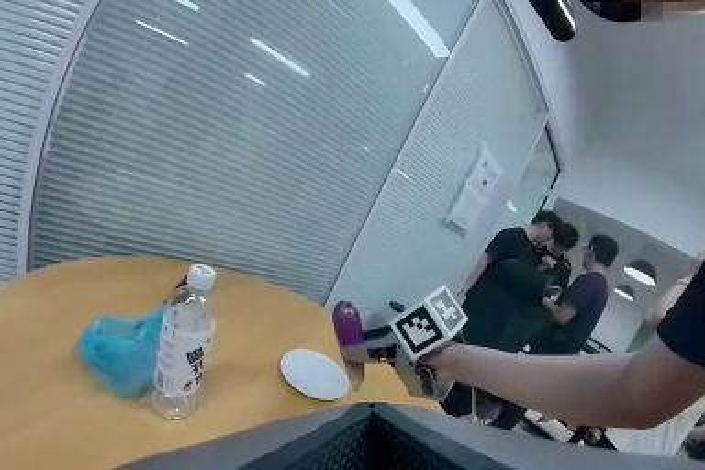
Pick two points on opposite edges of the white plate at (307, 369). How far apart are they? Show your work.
Actual size ~ 15.6 cm
Opposite edges: (282, 358), (346, 390)
Size in the image = sqrt((346 - 282)**2 + (390 - 358)**2) = 72 px
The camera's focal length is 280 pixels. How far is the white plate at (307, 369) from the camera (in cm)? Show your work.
Depth = focal length * actual size / size in the image = 280 * 15.6 / 72 = 60.7 cm
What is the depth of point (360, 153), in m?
0.996
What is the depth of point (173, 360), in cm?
29.2
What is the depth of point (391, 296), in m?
1.520
